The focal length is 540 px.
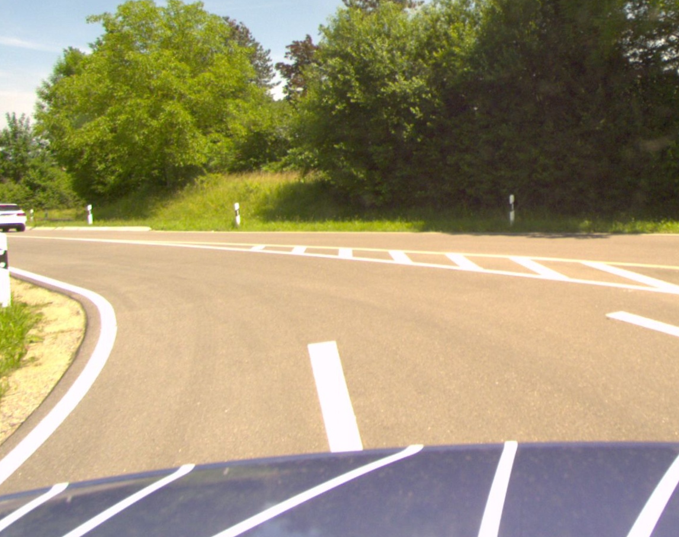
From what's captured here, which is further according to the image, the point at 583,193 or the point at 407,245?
the point at 583,193

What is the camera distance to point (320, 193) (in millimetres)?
25788

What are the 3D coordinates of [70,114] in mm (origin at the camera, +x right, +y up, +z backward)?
(-16613, 10404, -41236)

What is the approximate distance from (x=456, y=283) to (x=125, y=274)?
22.4ft

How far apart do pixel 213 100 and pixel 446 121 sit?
21367 millimetres

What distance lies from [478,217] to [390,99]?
6170mm

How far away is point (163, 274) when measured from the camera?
1178 cm

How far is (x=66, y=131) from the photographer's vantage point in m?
42.5

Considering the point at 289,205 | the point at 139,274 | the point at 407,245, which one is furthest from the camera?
the point at 289,205

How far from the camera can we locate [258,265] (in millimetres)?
11978

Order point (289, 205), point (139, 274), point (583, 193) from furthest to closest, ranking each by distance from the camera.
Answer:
1. point (289, 205)
2. point (583, 193)
3. point (139, 274)

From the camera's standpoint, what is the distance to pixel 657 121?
1436 cm

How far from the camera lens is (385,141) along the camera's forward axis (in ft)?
75.7

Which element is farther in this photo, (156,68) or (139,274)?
(156,68)

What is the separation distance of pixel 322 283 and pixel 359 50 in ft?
49.5

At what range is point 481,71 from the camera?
1676 cm

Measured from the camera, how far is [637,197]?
15.2 m

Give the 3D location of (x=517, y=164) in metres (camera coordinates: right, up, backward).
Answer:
(6.15, 3.51, -17.95)

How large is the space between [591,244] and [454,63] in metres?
9.86

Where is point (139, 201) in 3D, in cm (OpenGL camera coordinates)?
(-1125, 433, -3767)

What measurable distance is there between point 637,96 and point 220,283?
1290 centimetres

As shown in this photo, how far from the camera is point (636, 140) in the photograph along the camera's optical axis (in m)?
15.3

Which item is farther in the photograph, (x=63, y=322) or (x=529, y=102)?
(x=529, y=102)
